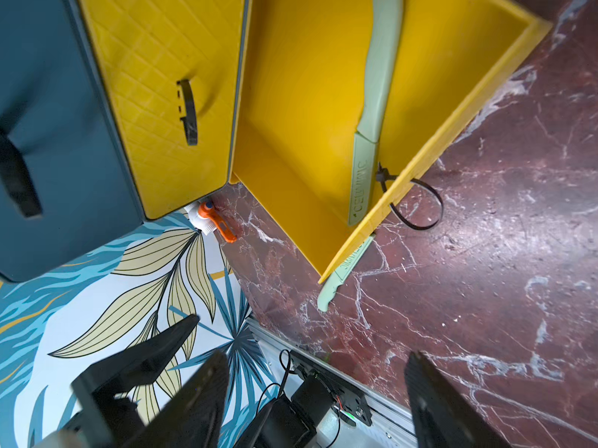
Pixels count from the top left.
the point at <439, 363> range from camera - 254 mm
foreground pick, the point at <334, 268> vs the point at <77, 116> - the point at <77, 116>
lens-to-point at <154, 44> distance - 118 mm
